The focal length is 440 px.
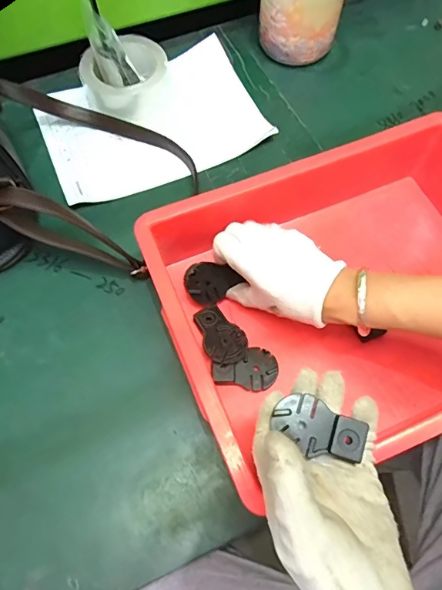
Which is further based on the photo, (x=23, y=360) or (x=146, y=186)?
(x=146, y=186)

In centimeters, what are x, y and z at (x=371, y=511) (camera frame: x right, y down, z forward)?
(9.3, 13.4, 27.2)

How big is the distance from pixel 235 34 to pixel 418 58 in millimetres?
254

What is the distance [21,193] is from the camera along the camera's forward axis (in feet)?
1.31

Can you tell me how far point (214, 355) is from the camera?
413 mm

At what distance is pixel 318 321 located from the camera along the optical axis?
380 mm

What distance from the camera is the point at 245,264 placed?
1.272 ft

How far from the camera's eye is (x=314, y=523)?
0.796 ft

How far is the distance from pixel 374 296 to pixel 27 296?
34.0 centimetres

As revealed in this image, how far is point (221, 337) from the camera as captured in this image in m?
0.42

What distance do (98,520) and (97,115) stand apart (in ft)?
1.47

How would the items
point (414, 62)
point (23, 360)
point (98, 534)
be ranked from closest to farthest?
1. point (98, 534)
2. point (23, 360)
3. point (414, 62)

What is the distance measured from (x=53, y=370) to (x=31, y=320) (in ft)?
0.20

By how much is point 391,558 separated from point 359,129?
0.47 m

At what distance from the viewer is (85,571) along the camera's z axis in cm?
35.8

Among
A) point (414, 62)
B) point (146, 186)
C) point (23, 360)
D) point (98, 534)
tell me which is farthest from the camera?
point (414, 62)

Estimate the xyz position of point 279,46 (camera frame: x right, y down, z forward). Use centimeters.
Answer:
(7.7, -32.4, 57.4)

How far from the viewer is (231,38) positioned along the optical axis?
61.8 centimetres

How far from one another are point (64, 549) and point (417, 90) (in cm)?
65.5

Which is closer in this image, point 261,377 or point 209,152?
point 261,377

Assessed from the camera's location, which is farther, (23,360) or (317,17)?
(317,17)

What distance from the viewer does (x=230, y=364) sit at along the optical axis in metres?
0.41

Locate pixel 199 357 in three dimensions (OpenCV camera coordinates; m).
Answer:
(-0.017, 0.049, 0.350)
